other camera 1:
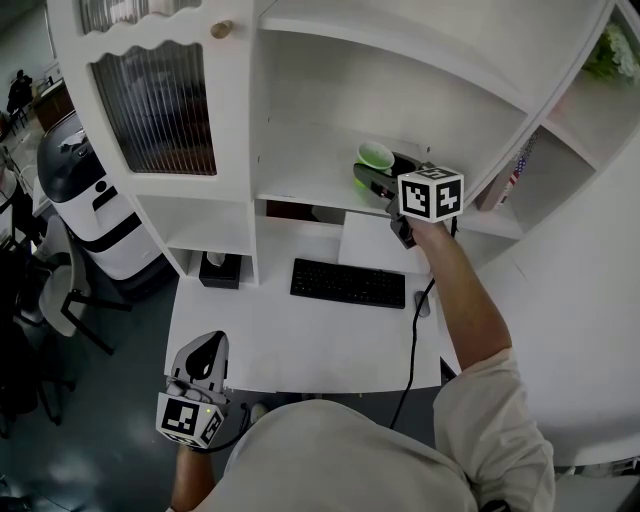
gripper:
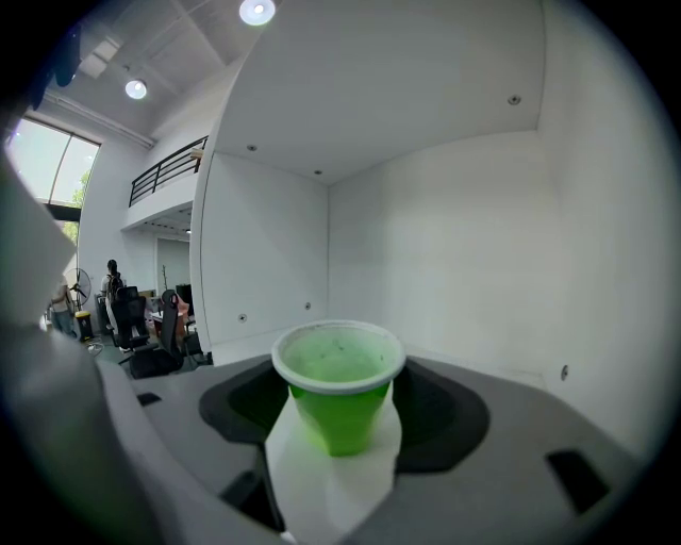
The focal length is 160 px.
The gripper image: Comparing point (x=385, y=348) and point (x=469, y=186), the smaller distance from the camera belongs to point (x=385, y=348).
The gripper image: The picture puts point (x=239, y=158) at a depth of 21 centimeters.
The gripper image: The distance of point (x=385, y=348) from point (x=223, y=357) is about 21 centimeters.
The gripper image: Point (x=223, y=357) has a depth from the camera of 17 centimeters.
